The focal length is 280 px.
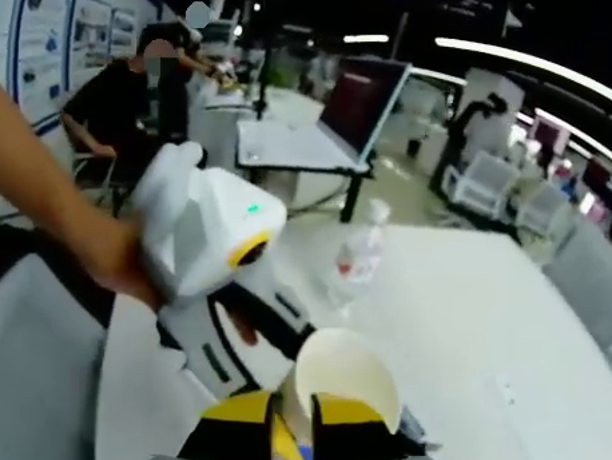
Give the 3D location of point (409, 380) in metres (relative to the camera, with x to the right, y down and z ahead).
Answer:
(0.150, 0.205, 0.338)

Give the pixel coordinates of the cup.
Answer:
(345,375)

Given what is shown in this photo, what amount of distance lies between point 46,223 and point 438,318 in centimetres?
55.8

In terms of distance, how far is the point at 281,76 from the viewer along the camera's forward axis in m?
3.142

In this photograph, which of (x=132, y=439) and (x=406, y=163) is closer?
(x=132, y=439)

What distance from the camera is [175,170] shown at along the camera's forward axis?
0.119 metres

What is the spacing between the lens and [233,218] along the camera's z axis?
0.129 meters

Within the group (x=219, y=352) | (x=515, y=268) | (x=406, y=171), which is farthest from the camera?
(x=406, y=171)

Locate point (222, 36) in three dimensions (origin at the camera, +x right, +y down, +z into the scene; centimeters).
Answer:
(-123.5, -313.8, 361.2)

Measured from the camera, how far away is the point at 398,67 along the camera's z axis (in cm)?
48.8

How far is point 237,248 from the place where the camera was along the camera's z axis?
0.435 feet

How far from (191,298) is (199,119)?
176.7 cm

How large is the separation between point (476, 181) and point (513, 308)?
199.3 cm

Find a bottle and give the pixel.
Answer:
(358,256)

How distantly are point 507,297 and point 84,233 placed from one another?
0.780 meters

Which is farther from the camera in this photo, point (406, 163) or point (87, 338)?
point (406, 163)

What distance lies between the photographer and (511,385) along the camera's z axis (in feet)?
1.120

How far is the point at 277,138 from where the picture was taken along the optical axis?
65.9cm

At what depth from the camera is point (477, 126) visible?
8.396ft
